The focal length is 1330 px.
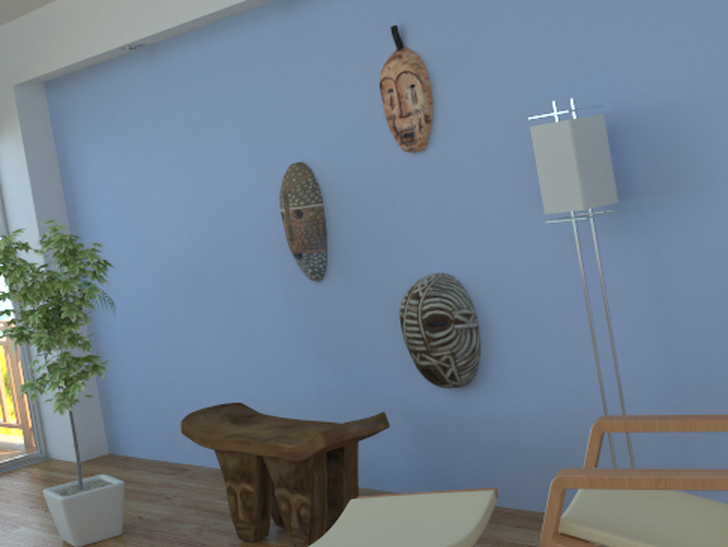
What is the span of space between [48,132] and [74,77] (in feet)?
1.48

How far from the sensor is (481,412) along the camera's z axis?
5332 mm

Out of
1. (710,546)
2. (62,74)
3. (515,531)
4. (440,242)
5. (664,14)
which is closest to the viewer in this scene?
(710,546)

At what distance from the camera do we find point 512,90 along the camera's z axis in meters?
4.89

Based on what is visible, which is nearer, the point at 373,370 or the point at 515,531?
the point at 515,531

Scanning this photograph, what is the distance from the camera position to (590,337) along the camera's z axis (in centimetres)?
483

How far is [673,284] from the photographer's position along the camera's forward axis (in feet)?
14.8

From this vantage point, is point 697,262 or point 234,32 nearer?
point 697,262

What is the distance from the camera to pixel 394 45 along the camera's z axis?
5319 mm

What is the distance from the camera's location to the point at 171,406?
23.4 feet

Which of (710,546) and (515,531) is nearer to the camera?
(710,546)

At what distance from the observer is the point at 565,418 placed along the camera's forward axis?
5000mm

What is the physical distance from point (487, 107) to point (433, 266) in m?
0.73

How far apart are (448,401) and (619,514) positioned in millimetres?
1966

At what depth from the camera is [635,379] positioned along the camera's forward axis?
15.5ft

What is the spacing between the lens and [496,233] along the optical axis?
16.7 ft

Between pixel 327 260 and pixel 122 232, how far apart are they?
1.77 meters

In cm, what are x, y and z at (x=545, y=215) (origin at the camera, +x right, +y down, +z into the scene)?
(66, -21, 489)

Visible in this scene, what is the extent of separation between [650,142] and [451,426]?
1571 mm

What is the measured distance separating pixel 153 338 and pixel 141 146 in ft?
3.44

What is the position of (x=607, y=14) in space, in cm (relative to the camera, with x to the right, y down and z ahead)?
(82, -87, 451)

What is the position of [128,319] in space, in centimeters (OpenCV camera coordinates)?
(-131, 25, 733)

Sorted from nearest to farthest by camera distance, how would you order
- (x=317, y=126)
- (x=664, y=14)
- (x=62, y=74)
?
(x=664, y=14) → (x=317, y=126) → (x=62, y=74)
